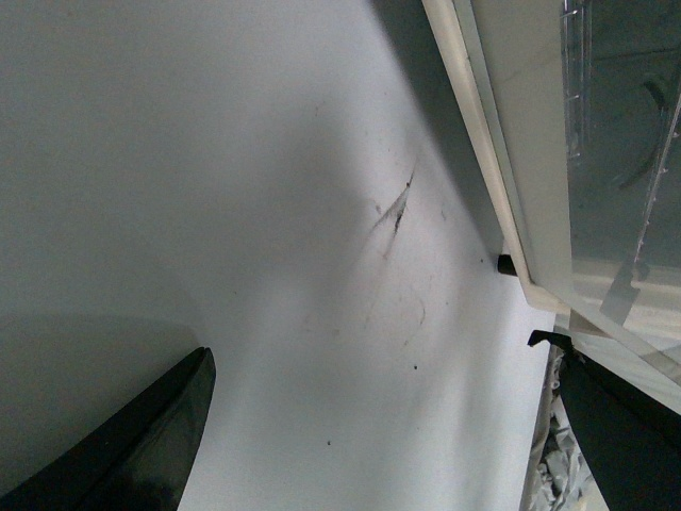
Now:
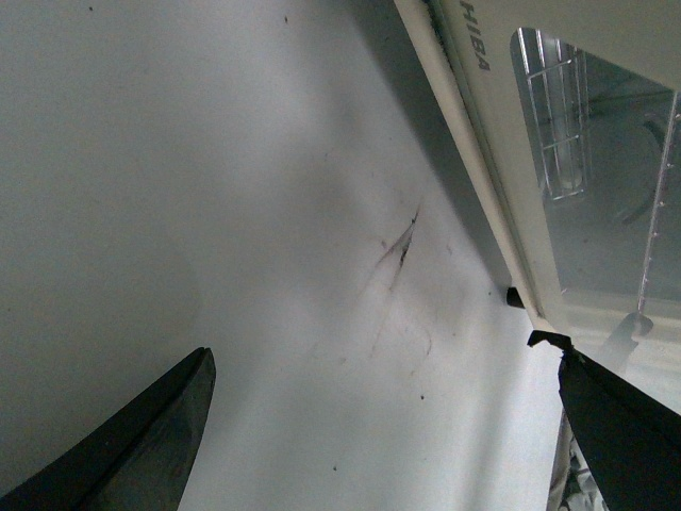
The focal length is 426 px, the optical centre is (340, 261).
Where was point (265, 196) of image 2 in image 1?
[251, 153]
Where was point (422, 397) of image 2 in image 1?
[416, 367]
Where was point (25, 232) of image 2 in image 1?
out of view
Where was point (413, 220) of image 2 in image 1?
[408, 184]
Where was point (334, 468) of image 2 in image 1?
[328, 443]
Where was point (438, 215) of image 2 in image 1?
[433, 179]
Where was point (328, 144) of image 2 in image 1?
[320, 97]
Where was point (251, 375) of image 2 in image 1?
[240, 351]
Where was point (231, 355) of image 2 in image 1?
[218, 330]
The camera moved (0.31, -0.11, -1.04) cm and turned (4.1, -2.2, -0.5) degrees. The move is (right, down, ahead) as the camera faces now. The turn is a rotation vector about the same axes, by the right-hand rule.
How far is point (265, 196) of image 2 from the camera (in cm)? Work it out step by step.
In image 1: (251, 153)
Lens distortion: small
Without the rotation = (251, 153) rotated by (-4.1, 2.2, 0.5) degrees = (270, 185)
Disparity in y = 185 − 196 = -11 px
Pixels from centre = 185 − 261 = -76 px
Depth = (focal length × move down − pixels from centre × move ahead) ÷ disparity = (426 × (-0.11) − (-76) × (-1.04)) ÷ (-11) = (-46.86 − 79.04) ÷ (-11) = -125.9 ÷ (-11) = 11.4 cm
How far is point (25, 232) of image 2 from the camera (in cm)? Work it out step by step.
In image 1: out of view, so can't triangulate
Estimated depth ≈ 7.4 cm
